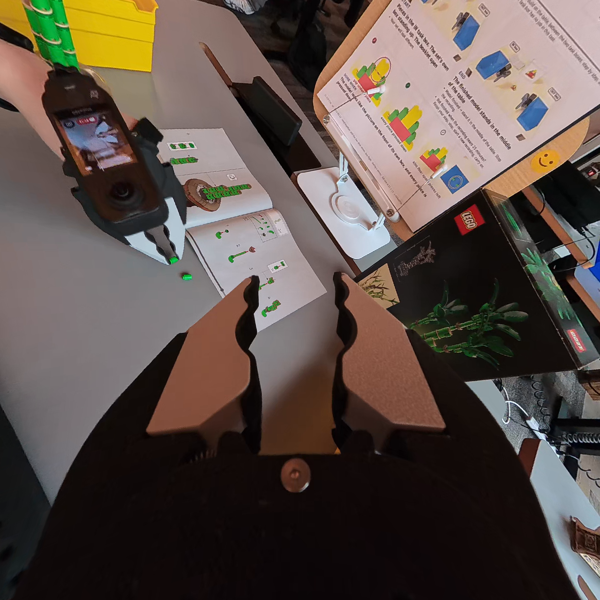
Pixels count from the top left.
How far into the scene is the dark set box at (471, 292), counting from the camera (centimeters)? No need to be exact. 28
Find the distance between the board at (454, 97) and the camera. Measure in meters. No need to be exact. 0.34
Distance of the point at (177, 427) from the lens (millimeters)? 63
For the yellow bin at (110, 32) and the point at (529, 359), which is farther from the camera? yellow bin at (110, 32)
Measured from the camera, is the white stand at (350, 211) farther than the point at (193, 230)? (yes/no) yes
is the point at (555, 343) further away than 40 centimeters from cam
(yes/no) no
